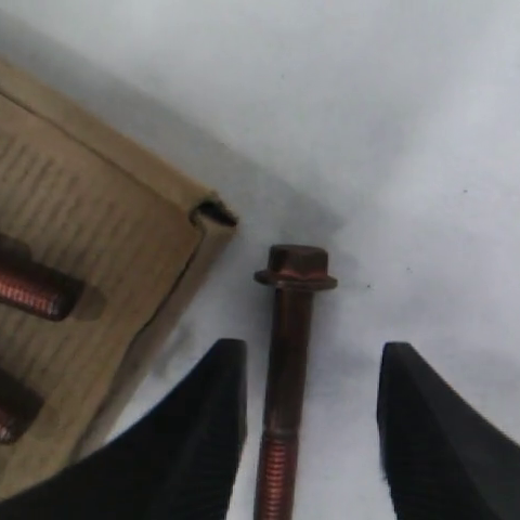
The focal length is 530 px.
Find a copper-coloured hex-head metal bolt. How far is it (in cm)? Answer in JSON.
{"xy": [287, 368], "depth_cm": 13.2}
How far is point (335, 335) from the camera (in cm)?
14.0
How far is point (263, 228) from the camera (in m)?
0.141
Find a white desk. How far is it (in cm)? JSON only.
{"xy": [480, 163], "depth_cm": 14.0}
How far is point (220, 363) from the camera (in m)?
0.101
